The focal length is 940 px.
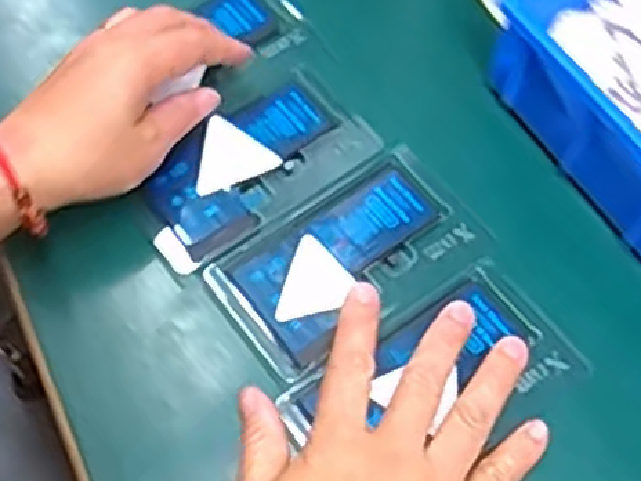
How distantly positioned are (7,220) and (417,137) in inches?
8.50

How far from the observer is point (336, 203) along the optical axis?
1.535 feet

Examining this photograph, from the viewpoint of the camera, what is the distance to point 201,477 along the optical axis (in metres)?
0.406

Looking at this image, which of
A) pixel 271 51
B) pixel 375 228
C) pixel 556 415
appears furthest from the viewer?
pixel 271 51

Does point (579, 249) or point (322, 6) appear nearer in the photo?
point (579, 249)

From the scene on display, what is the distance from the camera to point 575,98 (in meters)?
0.447

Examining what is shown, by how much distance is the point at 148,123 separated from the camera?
0.433m

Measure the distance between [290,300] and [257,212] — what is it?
0.168ft

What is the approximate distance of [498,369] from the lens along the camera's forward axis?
1.367 ft

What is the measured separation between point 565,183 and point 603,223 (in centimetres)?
2.9

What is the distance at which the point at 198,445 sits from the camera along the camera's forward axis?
1.352 ft

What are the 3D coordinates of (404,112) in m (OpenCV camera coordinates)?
(0.044, -0.069, 0.507)

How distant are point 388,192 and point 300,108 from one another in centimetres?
6.8

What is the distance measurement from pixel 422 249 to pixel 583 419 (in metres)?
0.104

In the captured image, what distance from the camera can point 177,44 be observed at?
44.0cm

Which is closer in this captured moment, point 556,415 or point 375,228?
point 556,415

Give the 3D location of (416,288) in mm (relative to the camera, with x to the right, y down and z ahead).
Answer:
(45, 22, 447)

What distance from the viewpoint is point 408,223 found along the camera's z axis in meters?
0.464

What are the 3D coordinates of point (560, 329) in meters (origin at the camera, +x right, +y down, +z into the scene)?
(0.109, 0.041, 0.441)

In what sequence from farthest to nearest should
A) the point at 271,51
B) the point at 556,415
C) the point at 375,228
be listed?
the point at 271,51 > the point at 375,228 > the point at 556,415

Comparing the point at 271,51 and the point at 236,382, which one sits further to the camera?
the point at 271,51

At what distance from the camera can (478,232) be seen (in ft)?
1.518

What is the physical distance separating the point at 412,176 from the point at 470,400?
0.126 m
